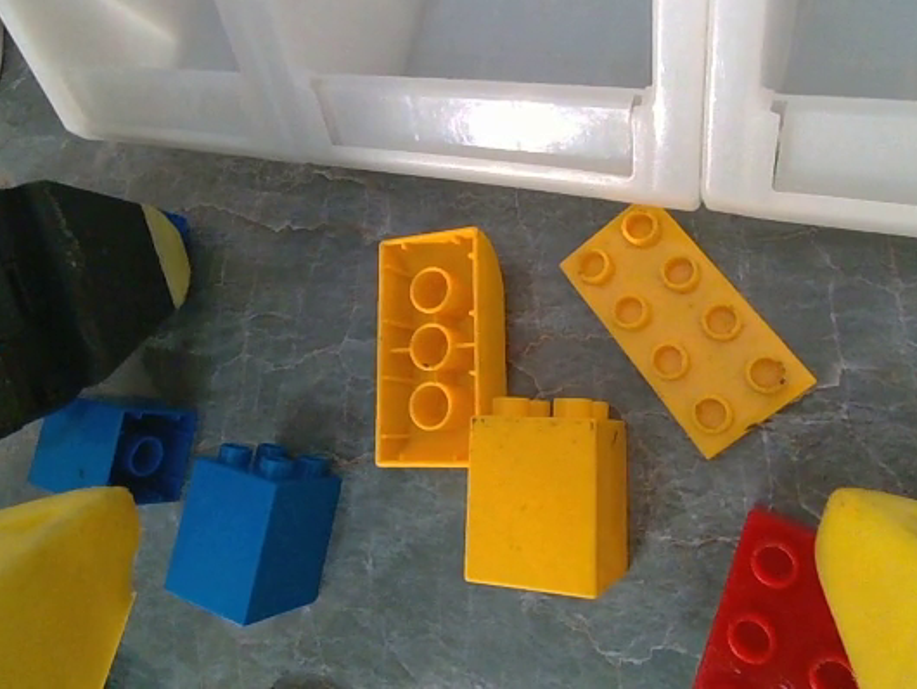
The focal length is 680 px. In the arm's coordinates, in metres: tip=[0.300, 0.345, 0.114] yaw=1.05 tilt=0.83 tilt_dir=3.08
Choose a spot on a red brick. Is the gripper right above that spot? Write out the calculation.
Red brick: at (774, 627)
Going straight down, the gripper lands at: (615, 495)
Gap right in the picture ≈ 0.030 m
Gap up in the picture ≈ -0.026 m
Picture right, in the arm's axes = (cos(yaw), sin(yaw)) = (cos(1.05), sin(1.05)) = (0.498, 0.867)
Picture up, in the arm's axes = (-sin(yaw), cos(yaw)) = (-0.867, 0.498)
Move = gap right × picture right + gap up × picture up = 0.030 × (0.498, 0.867) + (-0.026) × (-0.867, 0.498) = (0.037, 0.013) m
Goal = tip + move = (0.300, 0.345) + (0.037, 0.013) = (0.337, 0.358) m
Distance to move = √(0.037² + 0.013²) = 0.039 m
Lined up (within 0.02 m)? 0.039 ≥ 0.02, so no
